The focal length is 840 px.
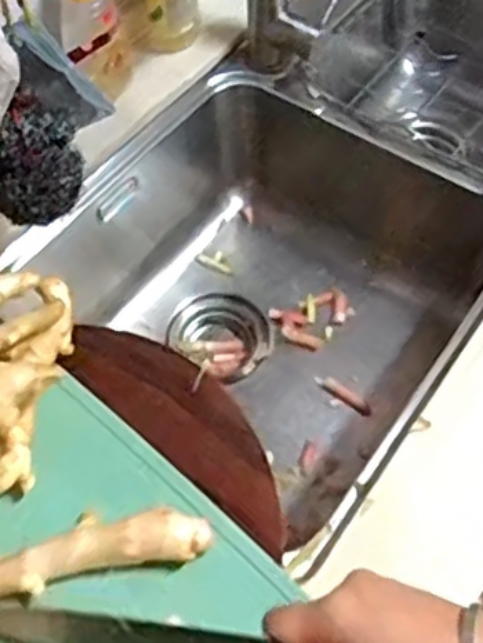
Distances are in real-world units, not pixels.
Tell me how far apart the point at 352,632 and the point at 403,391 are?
18.38 inches

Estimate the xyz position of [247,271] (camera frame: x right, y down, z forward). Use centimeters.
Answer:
(0.7, -6.1, 99.7)

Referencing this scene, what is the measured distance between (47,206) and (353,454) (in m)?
0.412

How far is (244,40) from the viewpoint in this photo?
90.1cm

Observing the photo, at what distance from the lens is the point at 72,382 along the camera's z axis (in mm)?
634

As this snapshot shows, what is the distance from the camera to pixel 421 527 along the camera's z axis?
638 mm

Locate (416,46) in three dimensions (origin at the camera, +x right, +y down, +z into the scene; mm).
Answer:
(224, -349, 1035)

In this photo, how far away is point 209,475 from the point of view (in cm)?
60.0

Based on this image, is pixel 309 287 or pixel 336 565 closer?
pixel 336 565

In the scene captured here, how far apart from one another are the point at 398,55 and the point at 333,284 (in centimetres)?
31.8

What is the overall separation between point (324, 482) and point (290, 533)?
0.189 ft

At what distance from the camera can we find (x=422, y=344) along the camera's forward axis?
2.950ft

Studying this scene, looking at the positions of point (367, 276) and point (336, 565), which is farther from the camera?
point (367, 276)

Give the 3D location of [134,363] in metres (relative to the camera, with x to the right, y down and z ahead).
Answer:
(-0.080, 0.029, 0.644)

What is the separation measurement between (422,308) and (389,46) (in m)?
0.353

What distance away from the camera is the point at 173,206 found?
1.029 m

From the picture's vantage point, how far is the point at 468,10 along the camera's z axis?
0.998 metres

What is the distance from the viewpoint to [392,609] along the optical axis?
44.8 centimetres

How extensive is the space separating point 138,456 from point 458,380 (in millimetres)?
261

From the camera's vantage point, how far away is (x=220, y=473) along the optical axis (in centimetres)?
60.2

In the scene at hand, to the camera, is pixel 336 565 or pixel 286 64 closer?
pixel 336 565
